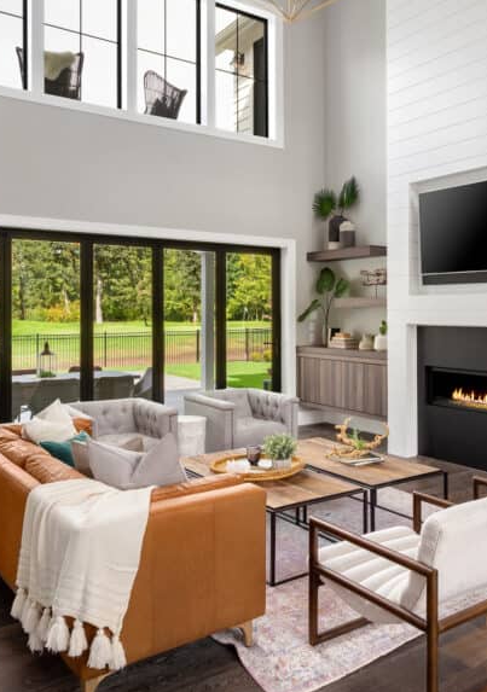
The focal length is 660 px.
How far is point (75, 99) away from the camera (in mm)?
6660

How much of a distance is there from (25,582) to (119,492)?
0.53m

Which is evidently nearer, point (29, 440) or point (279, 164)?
point (29, 440)

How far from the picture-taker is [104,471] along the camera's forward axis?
3.15 metres

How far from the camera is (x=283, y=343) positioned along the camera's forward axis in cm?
807

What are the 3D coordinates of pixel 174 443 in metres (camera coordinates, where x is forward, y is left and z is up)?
(3.09, 0.30, -0.43)

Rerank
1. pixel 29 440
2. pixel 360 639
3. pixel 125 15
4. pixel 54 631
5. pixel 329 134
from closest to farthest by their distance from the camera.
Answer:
1. pixel 54 631
2. pixel 360 639
3. pixel 29 440
4. pixel 125 15
5. pixel 329 134

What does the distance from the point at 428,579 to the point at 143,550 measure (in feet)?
3.35

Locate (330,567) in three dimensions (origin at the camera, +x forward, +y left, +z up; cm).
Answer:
(279, -36, -89)

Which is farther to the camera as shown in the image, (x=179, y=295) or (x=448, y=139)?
(x=179, y=295)

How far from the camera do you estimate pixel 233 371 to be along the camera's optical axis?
7822 millimetres

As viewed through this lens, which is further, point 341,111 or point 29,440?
point 341,111

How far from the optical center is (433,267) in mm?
6060

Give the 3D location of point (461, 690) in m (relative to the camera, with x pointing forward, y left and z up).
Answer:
(2.60, -0.83, -1.30)

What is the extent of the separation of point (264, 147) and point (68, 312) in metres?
3.02

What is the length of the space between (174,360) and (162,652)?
4707 millimetres

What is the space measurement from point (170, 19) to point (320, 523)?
20.7 ft

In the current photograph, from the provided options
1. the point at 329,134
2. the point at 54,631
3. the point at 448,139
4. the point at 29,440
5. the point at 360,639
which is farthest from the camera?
the point at 329,134

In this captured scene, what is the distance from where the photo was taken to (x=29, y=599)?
2765mm

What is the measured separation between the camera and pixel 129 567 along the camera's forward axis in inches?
97.6

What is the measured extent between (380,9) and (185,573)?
690 centimetres

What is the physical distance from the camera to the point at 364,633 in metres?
3.05

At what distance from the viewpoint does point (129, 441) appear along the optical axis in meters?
4.05
